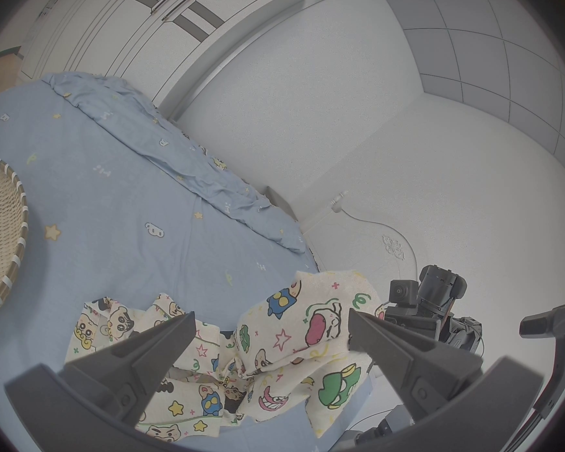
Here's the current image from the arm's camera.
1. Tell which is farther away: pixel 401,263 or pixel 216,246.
pixel 401,263
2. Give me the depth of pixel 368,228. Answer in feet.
4.1
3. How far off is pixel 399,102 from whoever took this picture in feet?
5.1
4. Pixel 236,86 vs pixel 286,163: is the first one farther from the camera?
no
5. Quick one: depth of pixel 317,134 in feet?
5.4
